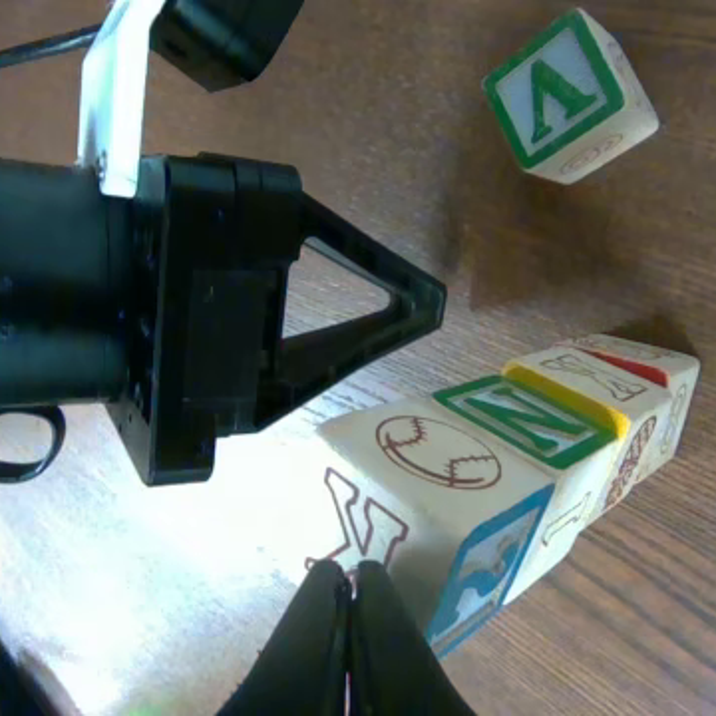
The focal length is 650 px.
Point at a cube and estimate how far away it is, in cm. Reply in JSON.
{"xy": [575, 112], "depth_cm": 16.1}
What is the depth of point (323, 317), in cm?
26.0
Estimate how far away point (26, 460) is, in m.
0.440
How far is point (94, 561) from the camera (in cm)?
39.4
